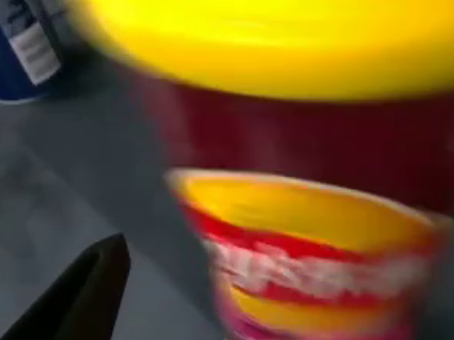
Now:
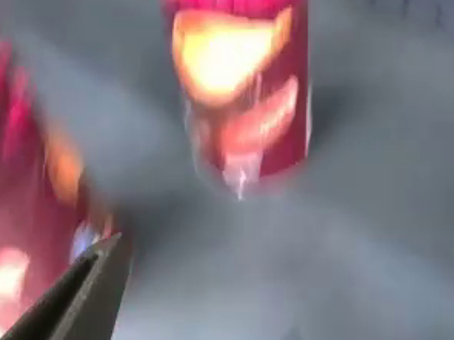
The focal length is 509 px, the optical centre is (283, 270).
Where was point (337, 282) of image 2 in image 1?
out of view
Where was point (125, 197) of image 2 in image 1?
out of view
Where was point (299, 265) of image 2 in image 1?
out of view
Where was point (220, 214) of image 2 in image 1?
out of view
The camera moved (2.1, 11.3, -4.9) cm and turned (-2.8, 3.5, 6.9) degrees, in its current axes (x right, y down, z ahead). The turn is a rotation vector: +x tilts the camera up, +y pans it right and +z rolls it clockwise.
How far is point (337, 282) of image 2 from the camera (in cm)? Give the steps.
Same point in image 1: out of view, so can't triangulate
Depth by eye: about 23.8 cm
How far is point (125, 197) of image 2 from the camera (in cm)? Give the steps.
Same point in image 1: out of view, so can't triangulate
Depth by eye: about 26.7 cm
